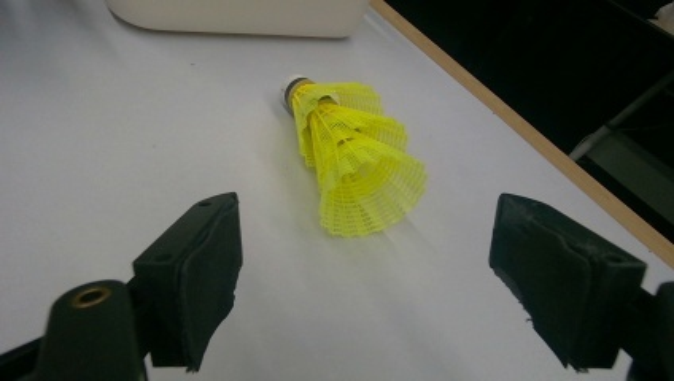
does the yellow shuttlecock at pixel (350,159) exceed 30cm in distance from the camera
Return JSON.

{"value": false}

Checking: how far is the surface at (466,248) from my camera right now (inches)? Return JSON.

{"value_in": 9.5}

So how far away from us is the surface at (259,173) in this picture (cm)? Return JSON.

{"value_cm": 22.0}

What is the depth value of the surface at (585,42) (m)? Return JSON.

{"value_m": 1.305}

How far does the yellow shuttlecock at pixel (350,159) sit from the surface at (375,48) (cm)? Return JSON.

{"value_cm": 26.0}

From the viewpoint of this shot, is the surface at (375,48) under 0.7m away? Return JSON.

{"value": true}

